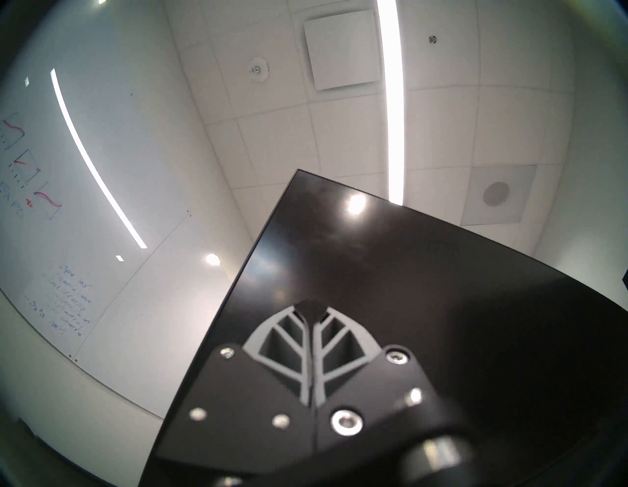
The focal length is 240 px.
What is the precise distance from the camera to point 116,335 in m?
1.098

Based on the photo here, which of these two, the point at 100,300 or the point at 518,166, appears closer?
the point at 100,300

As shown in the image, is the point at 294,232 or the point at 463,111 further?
the point at 463,111

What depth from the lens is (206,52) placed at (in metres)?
1.525

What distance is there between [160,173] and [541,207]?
311.3 centimetres

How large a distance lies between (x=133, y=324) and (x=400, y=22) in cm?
241.7

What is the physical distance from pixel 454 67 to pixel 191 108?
1.943 m

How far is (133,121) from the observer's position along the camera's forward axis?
4.048 ft

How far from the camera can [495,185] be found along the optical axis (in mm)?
1828

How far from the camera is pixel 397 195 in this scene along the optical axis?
192.8 centimetres

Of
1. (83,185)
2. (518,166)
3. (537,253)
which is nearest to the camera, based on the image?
(83,185)

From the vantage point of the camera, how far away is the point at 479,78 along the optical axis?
1.353 meters

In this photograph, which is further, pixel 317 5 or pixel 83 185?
pixel 317 5

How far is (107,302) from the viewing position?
1068 mm

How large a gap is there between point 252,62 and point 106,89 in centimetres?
97.7

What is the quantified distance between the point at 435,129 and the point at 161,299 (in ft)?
7.309

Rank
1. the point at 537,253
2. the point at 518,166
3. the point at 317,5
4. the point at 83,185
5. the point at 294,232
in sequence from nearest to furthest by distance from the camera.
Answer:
the point at 294,232, the point at 83,185, the point at 317,5, the point at 518,166, the point at 537,253

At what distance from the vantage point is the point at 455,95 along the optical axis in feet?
4.799

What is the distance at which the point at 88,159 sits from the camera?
976 mm

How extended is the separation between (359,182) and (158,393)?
212.2 cm

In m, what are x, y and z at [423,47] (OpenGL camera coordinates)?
(0.711, 1.251, -1.317)

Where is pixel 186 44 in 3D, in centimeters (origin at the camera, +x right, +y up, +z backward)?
(-93.9, 147.2, -149.2)

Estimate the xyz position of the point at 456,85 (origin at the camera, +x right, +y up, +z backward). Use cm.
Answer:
(97.7, 106.2, -142.1)
